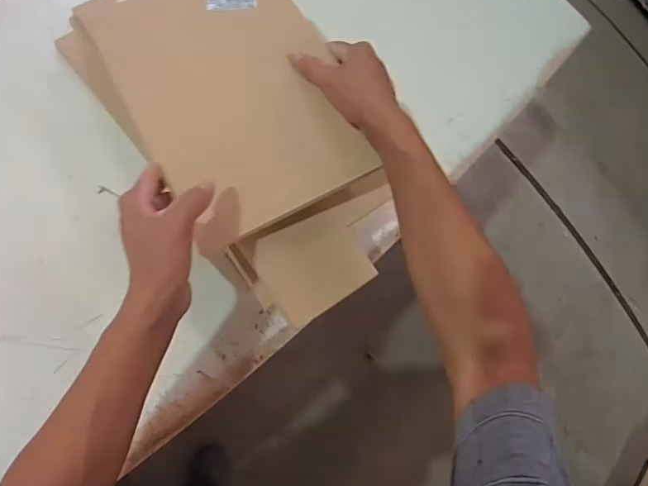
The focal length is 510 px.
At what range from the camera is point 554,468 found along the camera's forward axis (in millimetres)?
312

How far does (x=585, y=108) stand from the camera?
220.5 cm

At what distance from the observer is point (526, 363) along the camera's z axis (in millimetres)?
398

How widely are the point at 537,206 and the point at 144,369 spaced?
1.94 metres

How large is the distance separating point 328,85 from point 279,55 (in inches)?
3.45

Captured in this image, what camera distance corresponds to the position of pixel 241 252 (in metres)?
0.54

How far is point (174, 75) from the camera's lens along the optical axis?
1.797ft

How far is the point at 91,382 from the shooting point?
1.199ft

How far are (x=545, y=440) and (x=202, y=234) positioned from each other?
1.231 ft

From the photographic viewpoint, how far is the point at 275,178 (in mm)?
530

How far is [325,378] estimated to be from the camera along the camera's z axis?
158.7cm

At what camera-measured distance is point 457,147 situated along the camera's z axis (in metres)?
0.82

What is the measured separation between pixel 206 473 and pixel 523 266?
4.520ft

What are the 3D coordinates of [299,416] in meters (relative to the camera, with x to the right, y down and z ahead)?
(-0.059, 0.538, 1.535)

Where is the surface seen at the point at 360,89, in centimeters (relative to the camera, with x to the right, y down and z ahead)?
(4.2, -15.3, 50.2)

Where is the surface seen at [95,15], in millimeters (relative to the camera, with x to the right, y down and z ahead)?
(-283, -309, 579)
